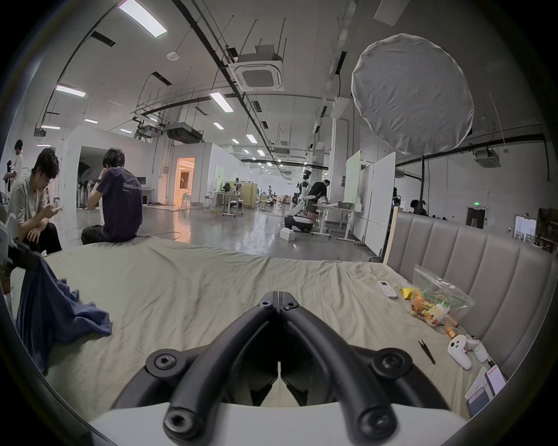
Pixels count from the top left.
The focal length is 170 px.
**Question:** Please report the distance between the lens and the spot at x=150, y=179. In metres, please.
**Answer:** 5.67

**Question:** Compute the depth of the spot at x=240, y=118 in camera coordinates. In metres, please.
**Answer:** 6.20

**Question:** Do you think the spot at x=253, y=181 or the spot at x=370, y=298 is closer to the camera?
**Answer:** spot at x=370, y=298

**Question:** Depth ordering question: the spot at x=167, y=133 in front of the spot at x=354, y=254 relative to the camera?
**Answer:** no

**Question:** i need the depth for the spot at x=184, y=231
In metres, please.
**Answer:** 3.04

